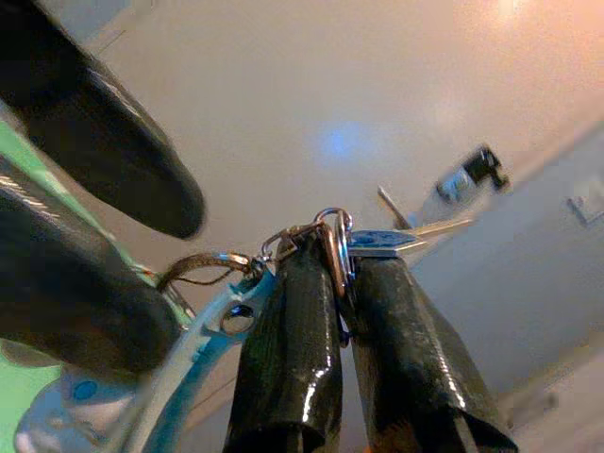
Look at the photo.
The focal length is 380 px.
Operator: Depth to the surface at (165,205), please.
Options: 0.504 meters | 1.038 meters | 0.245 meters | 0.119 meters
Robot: 0.119 meters
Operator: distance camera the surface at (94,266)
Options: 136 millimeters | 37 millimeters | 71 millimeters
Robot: 71 millimeters
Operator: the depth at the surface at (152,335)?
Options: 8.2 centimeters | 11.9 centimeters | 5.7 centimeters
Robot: 8.2 centimeters
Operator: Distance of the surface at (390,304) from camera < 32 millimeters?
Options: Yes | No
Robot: No
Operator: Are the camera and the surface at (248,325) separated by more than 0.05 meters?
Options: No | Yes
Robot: Yes
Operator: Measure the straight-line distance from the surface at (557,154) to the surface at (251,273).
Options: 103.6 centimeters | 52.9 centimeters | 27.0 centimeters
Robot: 103.6 centimeters
